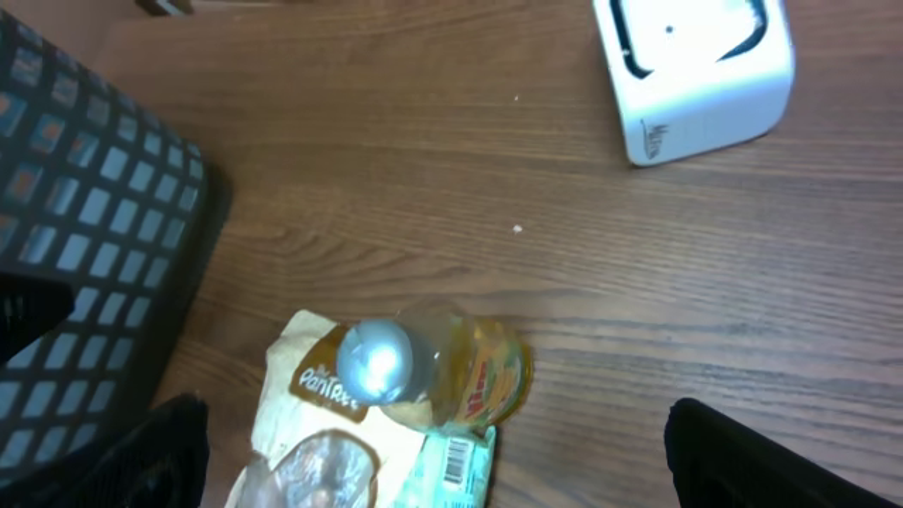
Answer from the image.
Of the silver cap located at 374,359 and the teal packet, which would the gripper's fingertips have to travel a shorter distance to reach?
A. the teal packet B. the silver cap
B
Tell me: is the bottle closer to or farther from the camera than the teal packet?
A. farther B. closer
B
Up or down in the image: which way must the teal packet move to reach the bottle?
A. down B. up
B
